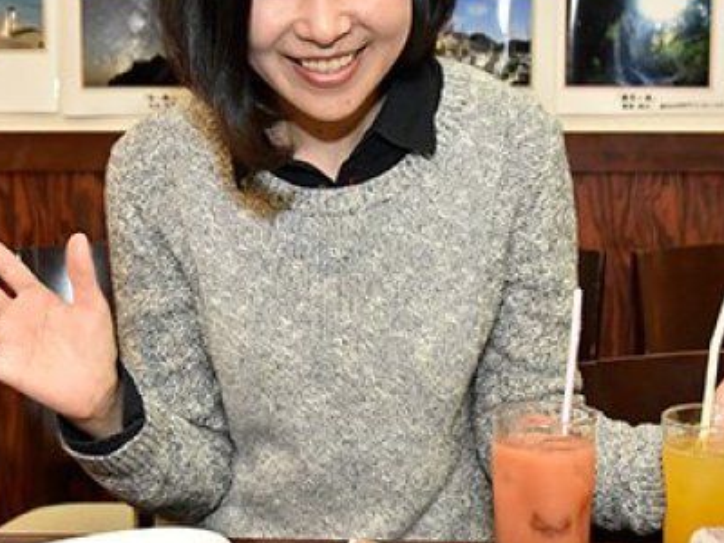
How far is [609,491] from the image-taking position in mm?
1546

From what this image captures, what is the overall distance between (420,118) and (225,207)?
26 centimetres

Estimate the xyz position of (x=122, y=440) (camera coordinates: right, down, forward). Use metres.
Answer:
(-0.25, 0.18, 1.48)

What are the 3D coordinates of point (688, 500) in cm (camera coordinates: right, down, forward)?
(31, 22, 134)

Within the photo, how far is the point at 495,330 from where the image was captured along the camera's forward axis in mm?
1764

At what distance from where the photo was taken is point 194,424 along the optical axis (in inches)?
69.3

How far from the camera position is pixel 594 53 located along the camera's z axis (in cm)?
280

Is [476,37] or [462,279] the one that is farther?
[476,37]

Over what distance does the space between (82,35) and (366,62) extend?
1.42 metres

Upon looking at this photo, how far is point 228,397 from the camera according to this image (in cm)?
173

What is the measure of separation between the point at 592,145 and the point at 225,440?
130cm

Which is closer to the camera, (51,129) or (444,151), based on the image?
(444,151)

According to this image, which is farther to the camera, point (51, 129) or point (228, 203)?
point (51, 129)

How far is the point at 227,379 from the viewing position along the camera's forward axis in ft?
5.63

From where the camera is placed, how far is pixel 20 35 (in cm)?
285

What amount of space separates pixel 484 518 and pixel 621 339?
1.21 meters

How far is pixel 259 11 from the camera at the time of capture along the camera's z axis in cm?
153

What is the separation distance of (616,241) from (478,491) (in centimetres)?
119

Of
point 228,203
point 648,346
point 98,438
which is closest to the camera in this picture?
point 98,438

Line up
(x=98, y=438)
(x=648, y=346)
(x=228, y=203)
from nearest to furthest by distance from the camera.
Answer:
(x=98, y=438)
(x=228, y=203)
(x=648, y=346)

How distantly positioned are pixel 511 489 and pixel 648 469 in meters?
0.25

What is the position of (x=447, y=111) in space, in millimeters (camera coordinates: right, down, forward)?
(107, -199, 1751)

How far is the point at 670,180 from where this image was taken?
9.35 ft
